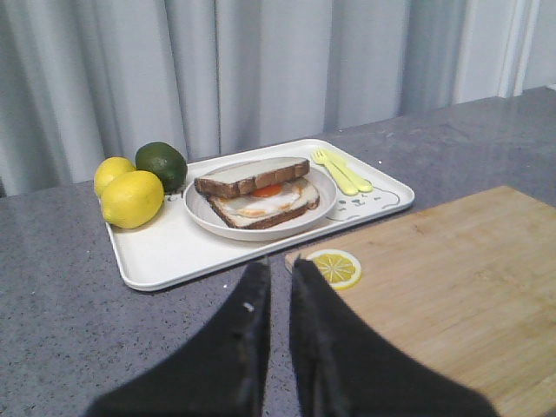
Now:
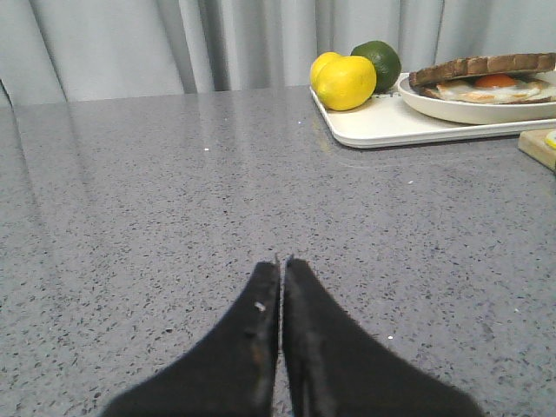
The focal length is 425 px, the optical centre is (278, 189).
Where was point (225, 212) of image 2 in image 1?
out of view
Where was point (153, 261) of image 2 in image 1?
out of view
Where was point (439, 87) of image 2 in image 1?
[220, 200]
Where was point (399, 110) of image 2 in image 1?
[188, 222]
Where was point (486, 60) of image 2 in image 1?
[253, 179]
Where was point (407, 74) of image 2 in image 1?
[196, 161]
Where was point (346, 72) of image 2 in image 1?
[130, 195]
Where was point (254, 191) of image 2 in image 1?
[37, 388]
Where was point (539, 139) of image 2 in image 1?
hidden
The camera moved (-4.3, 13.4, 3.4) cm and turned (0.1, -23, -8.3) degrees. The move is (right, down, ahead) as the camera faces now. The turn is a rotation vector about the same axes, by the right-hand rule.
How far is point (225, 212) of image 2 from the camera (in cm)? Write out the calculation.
Same point in image 1: out of view, so can't triangulate
Depth by eye ≈ 31.9 cm
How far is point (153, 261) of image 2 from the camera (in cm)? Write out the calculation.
Same point in image 1: out of view, so can't triangulate
Depth by eye ≈ 26.9 cm
